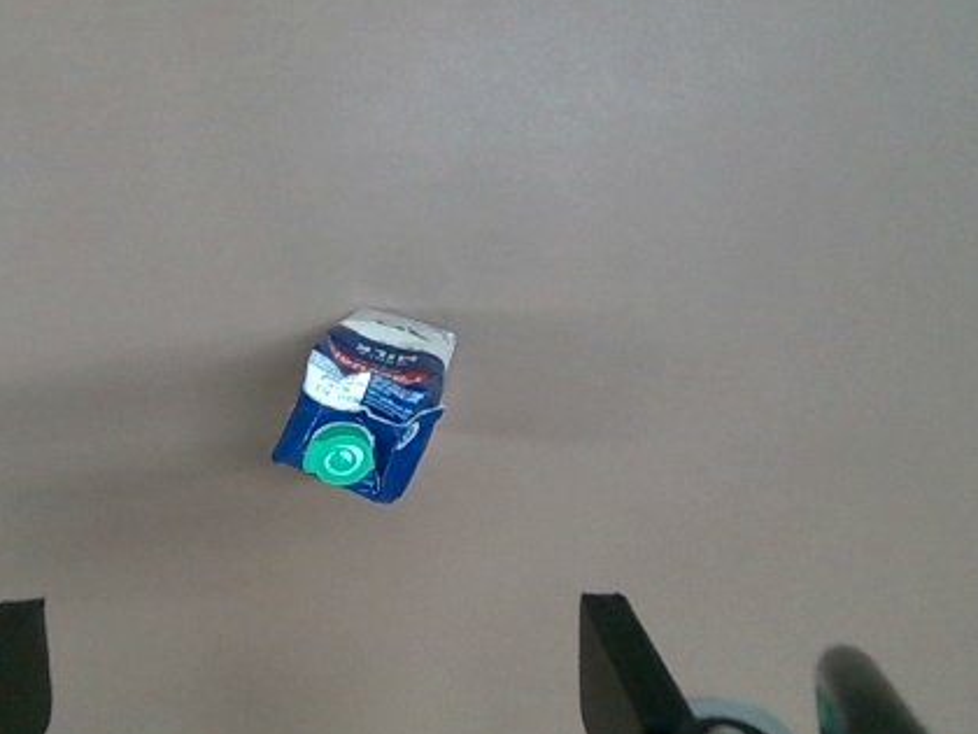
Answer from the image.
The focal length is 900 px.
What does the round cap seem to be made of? Plastic
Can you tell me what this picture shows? A small blue and white carton with a green cap sits on a plain greyish-beige surface, with dark gripper parts along the bottom edge.
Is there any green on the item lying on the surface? Yes, it has a round green cap.
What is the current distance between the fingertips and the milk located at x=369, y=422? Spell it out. Twelve inches
